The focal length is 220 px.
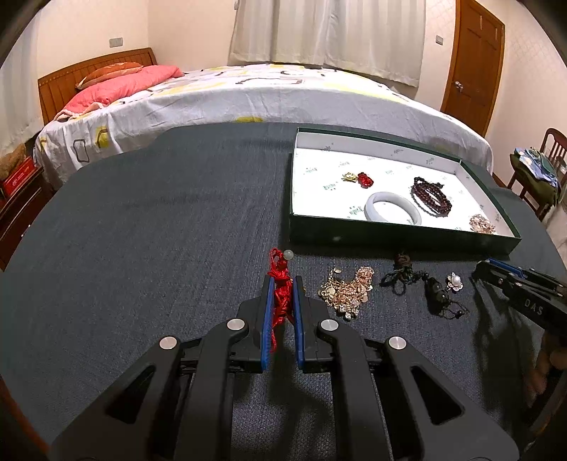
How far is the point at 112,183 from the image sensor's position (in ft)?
0.87

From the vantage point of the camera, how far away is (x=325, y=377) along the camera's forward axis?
116 millimetres

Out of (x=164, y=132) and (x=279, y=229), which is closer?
(x=279, y=229)

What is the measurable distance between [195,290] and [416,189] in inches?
11.48

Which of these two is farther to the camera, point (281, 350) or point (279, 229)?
point (279, 229)

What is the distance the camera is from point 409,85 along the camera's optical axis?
4.665ft

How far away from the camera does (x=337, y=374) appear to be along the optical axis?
0.175 ft

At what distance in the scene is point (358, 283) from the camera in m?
0.16

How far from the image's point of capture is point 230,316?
0.14m

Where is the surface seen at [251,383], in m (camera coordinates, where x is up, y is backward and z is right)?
(-0.098, -0.112, -0.021)

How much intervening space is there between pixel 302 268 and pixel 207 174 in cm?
18.7

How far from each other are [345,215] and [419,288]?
106 mm

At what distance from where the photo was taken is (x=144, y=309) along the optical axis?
0.14 meters

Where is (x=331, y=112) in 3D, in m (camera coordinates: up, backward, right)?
(0.297, -0.496, 0.122)

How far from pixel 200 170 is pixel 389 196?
0.835ft

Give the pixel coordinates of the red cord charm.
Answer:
(280, 294)

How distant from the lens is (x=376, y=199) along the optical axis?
241 millimetres

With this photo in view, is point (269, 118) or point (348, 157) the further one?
point (269, 118)
